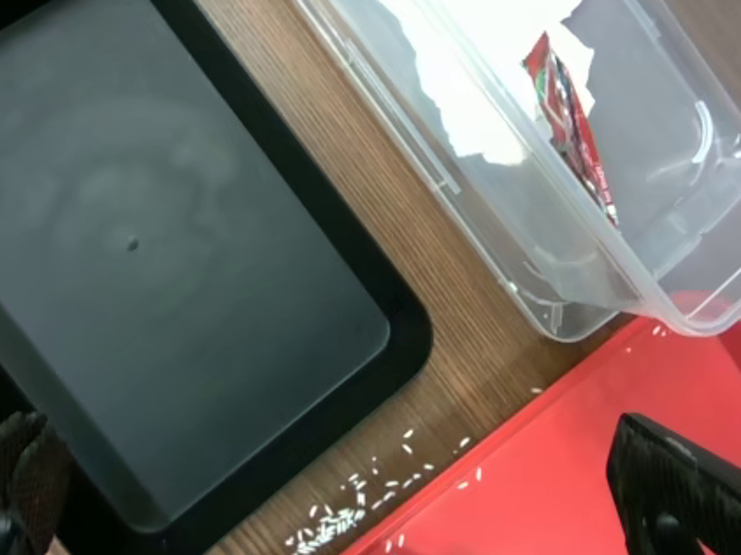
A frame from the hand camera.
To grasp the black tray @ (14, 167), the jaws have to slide left.
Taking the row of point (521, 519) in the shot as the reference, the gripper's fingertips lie above it.
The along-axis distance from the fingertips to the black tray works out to 19.8 centimeters.
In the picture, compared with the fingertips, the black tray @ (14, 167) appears higher.
